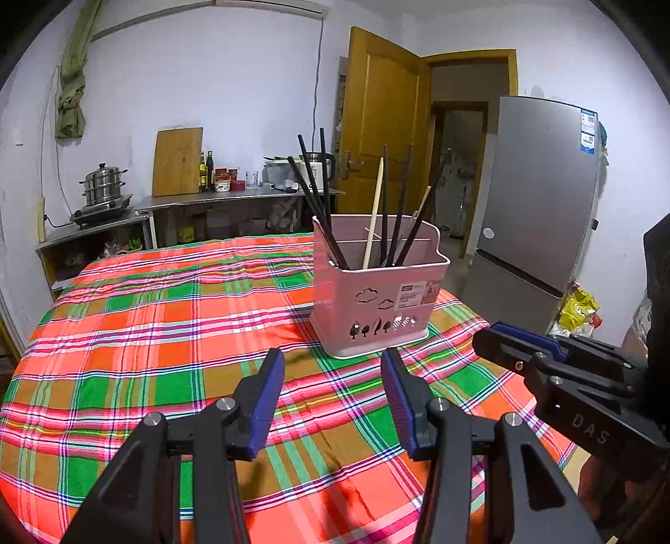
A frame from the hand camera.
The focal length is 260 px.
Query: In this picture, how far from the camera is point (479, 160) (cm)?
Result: 234.2cm
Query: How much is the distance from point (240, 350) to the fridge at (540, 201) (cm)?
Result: 111.8cm
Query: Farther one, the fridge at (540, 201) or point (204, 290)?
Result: The fridge at (540, 201)
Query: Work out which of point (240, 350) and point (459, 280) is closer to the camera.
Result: Point (240, 350)
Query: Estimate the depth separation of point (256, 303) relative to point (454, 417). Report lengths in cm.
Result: 29.8cm
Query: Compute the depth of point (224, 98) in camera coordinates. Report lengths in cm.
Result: 122.2cm
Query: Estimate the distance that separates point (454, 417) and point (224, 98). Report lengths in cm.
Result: 186.0cm
